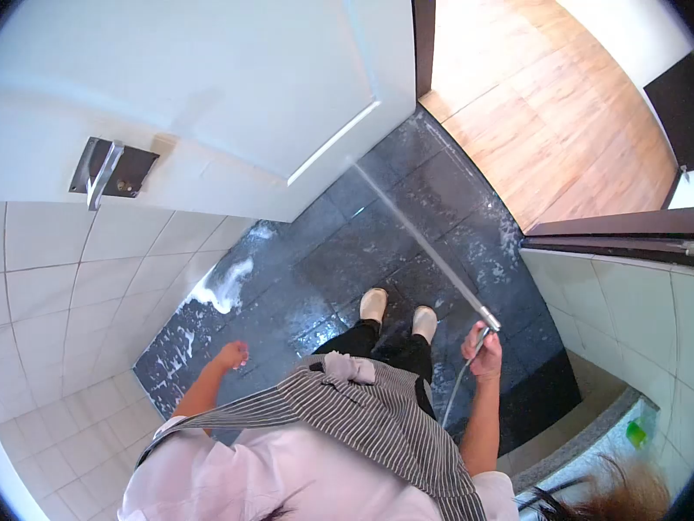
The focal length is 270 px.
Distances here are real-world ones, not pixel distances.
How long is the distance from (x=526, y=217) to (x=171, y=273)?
1.760m

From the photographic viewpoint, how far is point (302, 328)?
1.363 m

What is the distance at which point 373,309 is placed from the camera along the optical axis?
1.185 metres

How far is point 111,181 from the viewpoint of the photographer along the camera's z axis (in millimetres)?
344

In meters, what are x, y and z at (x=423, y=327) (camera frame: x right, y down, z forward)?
(0.336, 0.291, 1.111)

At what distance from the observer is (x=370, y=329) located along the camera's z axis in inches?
42.71

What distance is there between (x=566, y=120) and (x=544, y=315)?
104.2 centimetres

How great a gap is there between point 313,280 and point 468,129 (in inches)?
40.89

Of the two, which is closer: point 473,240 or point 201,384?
point 201,384

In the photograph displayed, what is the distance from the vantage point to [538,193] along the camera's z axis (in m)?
0.991

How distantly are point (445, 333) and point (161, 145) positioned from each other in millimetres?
1266

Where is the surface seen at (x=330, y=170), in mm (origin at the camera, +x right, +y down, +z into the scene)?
(-66, -374, 1070)

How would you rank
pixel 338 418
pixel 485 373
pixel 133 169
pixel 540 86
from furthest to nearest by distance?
pixel 540 86 → pixel 485 373 → pixel 133 169 → pixel 338 418

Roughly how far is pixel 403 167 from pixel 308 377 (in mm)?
1061

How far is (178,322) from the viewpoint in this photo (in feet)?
5.136

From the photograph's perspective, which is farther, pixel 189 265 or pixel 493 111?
pixel 189 265

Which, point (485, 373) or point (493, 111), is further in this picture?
point (493, 111)

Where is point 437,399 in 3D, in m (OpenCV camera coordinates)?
(0.465, 0.700, 1.173)

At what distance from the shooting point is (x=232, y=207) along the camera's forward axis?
796 mm

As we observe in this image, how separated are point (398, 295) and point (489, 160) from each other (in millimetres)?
761

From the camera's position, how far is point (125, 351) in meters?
1.351

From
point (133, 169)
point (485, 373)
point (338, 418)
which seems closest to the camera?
point (338, 418)

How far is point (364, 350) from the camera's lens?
1.065m
